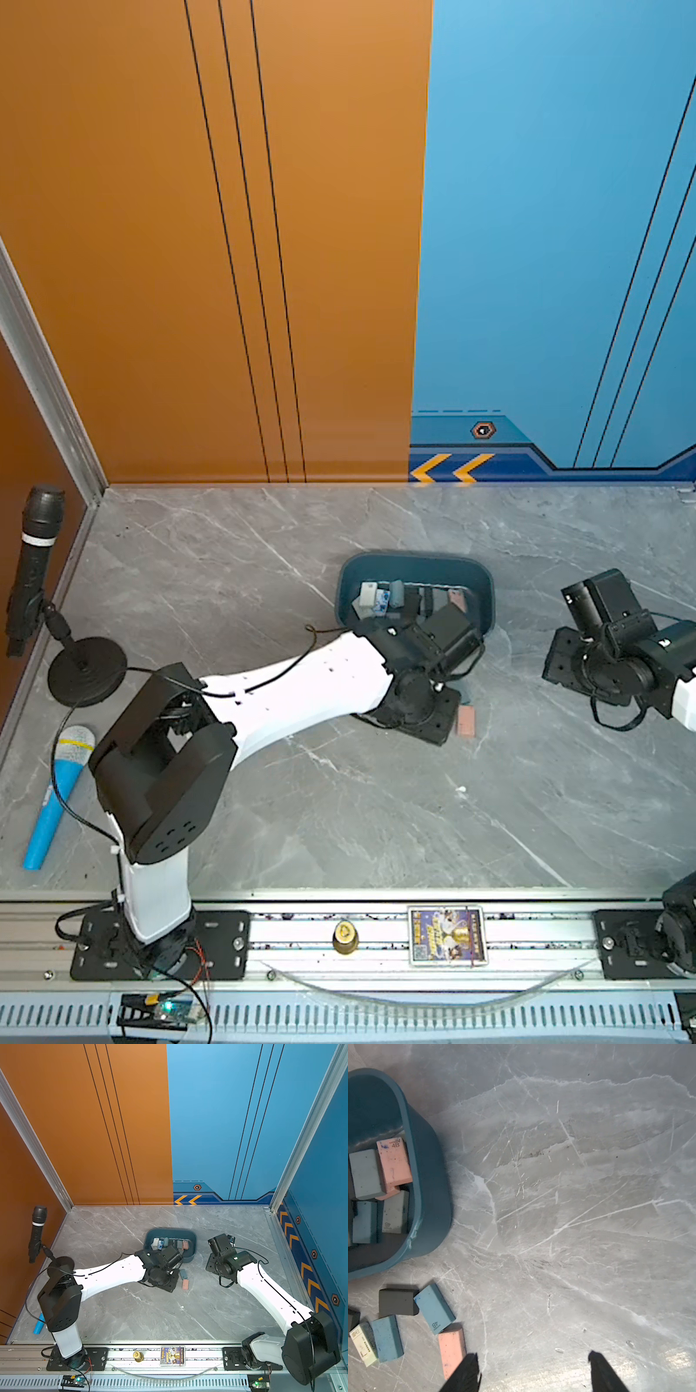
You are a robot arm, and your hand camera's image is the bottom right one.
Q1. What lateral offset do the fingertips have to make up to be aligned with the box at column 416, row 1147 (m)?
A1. 0.097 metres to the left

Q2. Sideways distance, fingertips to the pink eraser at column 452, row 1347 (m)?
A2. 0.085 metres to the left

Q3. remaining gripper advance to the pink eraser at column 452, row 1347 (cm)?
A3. 9.6 centimetres

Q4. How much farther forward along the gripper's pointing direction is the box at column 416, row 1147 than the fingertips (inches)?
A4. 5.1 inches

